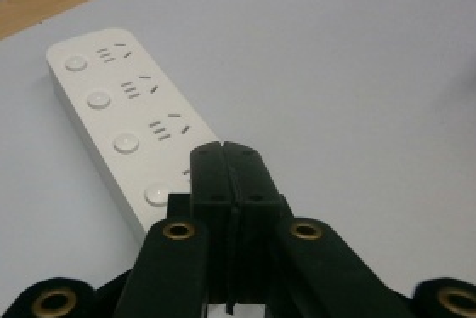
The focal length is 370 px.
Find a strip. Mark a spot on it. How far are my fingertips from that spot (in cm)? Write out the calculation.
Where the fingertips would meet: pixel (211, 174), depth ≈ 10.8 cm
Strip: pixel (121, 118), depth ≈ 23.5 cm
Ahead = object depth - fingertip depth = 23.5 - 10.8 = 12.7 cm
Right of the fingertips ≈ -5.2 cm
Down from the fingertips ≈ -4.2 cm
Distance = √(ahead² + right² + down²) = √(12.7² + (-5.2)² + (-4.2)²) = 14.4 cm
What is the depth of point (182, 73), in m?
0.311
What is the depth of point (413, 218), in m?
0.237
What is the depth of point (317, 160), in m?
0.262
